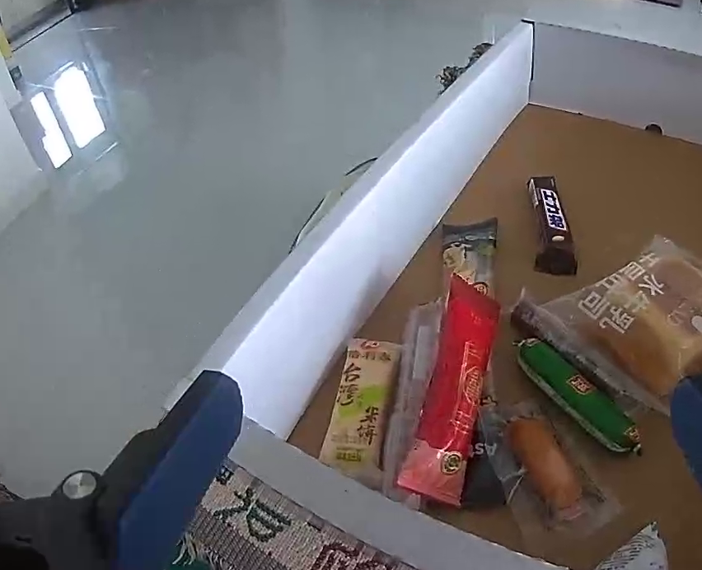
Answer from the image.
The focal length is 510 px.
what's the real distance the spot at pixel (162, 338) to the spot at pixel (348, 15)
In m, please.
1.87
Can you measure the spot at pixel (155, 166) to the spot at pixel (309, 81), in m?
0.69
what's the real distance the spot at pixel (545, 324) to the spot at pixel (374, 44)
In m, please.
2.03
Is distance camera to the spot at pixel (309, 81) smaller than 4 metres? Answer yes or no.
Yes
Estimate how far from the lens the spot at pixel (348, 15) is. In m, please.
2.30
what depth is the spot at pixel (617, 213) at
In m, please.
0.36
